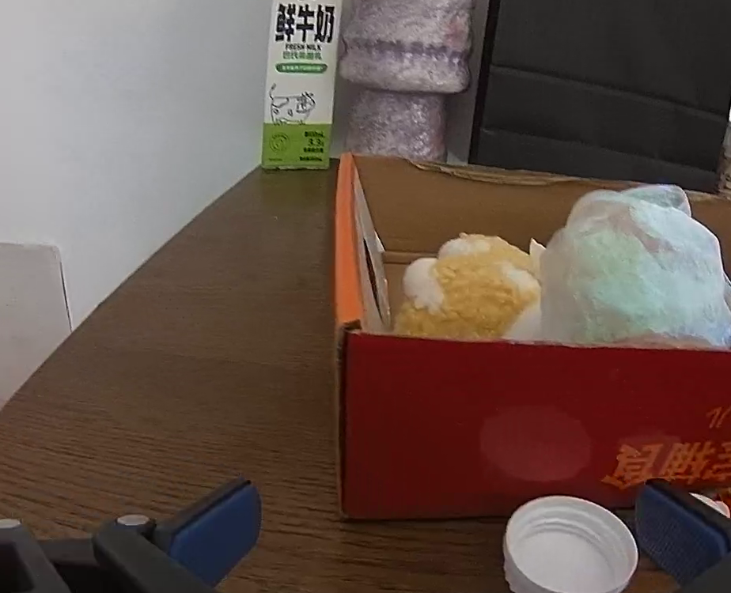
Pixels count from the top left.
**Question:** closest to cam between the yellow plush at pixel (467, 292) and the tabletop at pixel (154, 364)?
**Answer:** yellow plush

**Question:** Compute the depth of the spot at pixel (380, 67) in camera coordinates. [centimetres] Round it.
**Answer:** 54

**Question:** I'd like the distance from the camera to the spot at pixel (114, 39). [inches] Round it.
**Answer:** 27

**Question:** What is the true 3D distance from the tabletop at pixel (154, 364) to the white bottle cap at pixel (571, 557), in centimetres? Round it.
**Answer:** 20

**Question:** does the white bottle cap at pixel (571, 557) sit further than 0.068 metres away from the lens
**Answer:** Yes

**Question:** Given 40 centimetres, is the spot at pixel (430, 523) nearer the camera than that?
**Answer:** Yes

